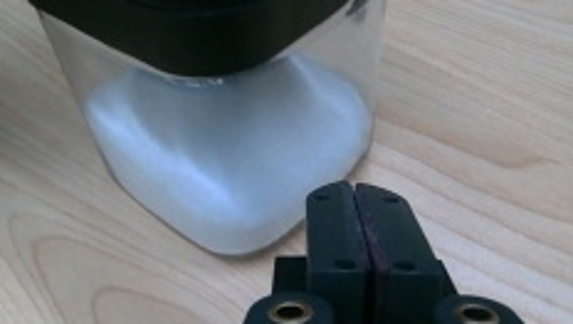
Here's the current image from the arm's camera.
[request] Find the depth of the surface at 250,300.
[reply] 146 mm
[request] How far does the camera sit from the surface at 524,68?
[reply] 213 mm
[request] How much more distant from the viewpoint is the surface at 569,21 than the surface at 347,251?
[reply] 152 mm
